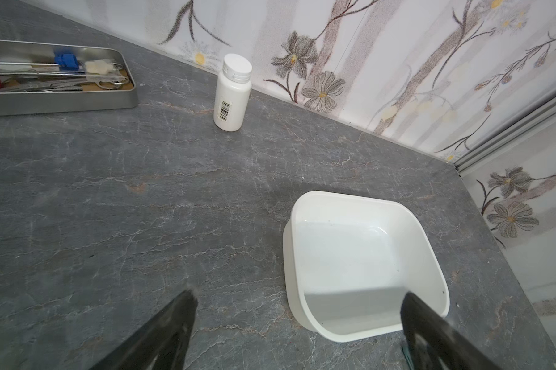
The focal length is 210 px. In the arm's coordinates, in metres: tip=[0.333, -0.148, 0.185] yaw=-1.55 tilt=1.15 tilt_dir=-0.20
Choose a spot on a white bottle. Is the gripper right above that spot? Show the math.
White bottle: at (233, 85)
Spot straight below the gripper: (224, 325)
Gap right in the picture ~ -0.053 m (as if seen from straight overhead; perspective puts the point's pixel right of the landing spot)
Gap up in the picture ~ 0.272 m
Picture right, in the arm's axes = (cos(yaw), sin(yaw)) = (cos(-1.55), sin(-1.55)) = (0.021, -1.000)
Picture up, in the arm's axes = (-sin(yaw), cos(yaw)) = (1.000, 0.021)
Move = gap right * picture right + gap up * picture up = -0.053 * (0.021, -1.000) + 0.272 * (1.000, 0.021) = (0.271, 0.059) m
Target = tip + move = (0.333, -0.148) + (0.271, 0.059) = (0.604, -0.089) m
Distance to move = sqrt(0.271**2 + 0.059**2) = 0.277 m
Lined up (within 0.02 m)? 0.277 >= 0.02, so no
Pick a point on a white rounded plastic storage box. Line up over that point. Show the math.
White rounded plastic storage box: at (359, 255)
Spot straight below the gripper: (224, 325)
Gap right in the picture ~ 0.198 m
Gap up in the picture ~ 0.096 m
Picture right, in the arm's axes = (cos(yaw), sin(yaw)) = (cos(-1.55), sin(-1.55)) = (0.021, -1.000)
Picture up, in the arm's axes = (-sin(yaw), cos(yaw)) = (1.000, 0.021)
Move = gap right * picture right + gap up * picture up = 0.198 * (0.021, -1.000) + 0.096 * (1.000, 0.021) = (0.100, -0.196) m
Target = tip + move = (0.333, -0.148) + (0.100, -0.196) = (0.433, -0.344) m
Distance to move = sqrt(0.100**2 + (-0.196)**2) = 0.220 m
Lined up to begin with (within 0.02 m)? 0.220 >= 0.02, so no
